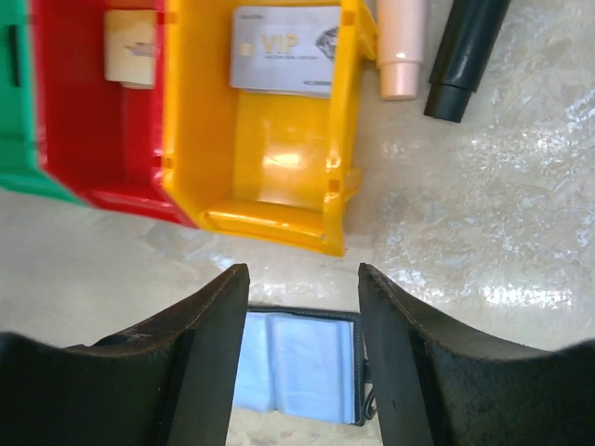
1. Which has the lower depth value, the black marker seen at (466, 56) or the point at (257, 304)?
black marker seen at (466, 56)
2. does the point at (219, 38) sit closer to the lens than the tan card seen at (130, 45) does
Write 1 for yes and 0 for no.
1
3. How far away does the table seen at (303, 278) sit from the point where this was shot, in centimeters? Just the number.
31.2
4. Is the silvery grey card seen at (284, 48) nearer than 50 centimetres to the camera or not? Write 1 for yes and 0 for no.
1
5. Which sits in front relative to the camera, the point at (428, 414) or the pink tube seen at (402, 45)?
point at (428, 414)
